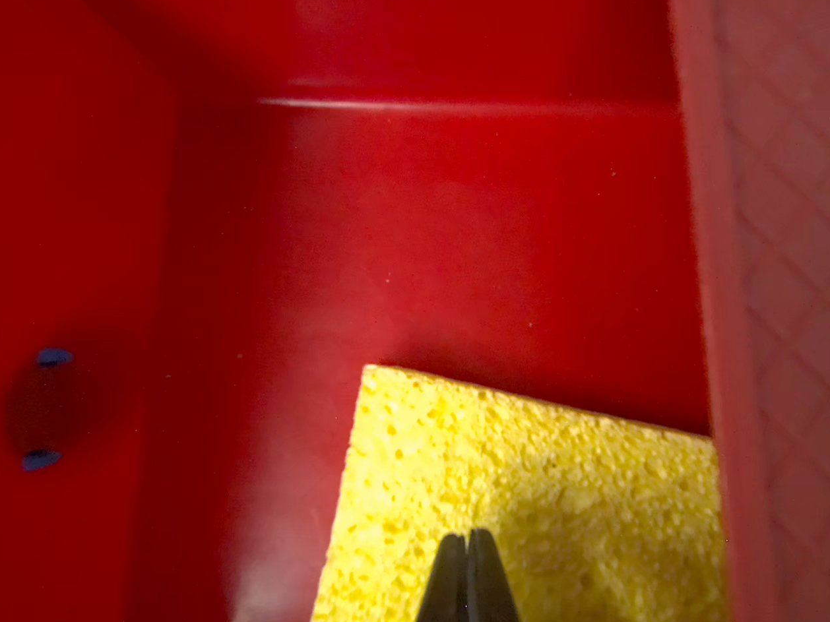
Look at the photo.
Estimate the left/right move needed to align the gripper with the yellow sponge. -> 3.1 cm to the right
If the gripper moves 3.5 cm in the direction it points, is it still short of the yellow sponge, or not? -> no
